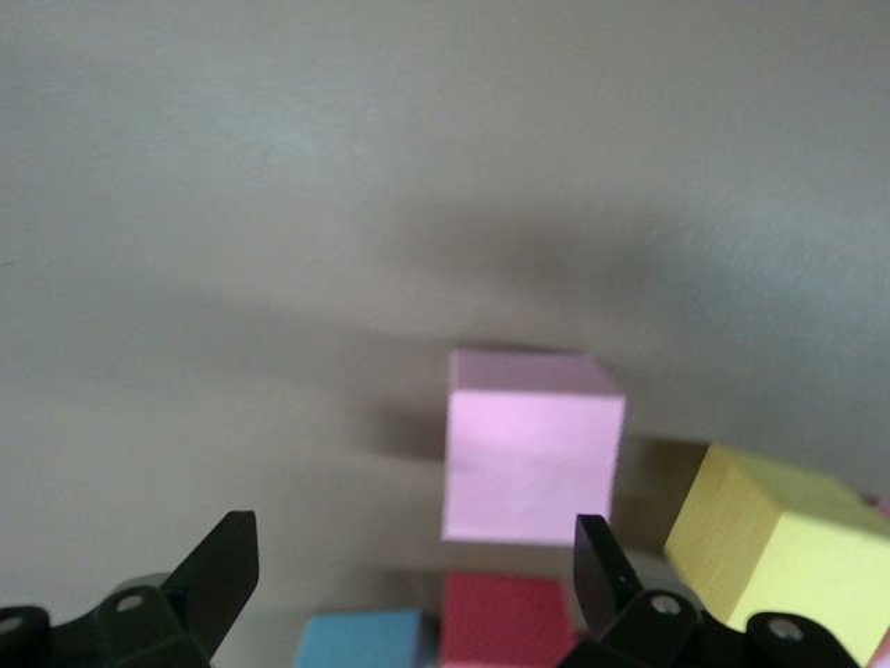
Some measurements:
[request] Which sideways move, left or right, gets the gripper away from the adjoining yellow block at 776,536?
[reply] left
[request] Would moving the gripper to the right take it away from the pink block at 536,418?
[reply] Nope.
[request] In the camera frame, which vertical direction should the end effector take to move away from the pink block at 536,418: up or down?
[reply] down
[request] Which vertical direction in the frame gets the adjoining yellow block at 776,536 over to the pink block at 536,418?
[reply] up
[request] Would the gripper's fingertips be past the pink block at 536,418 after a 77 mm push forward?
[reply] Yep.
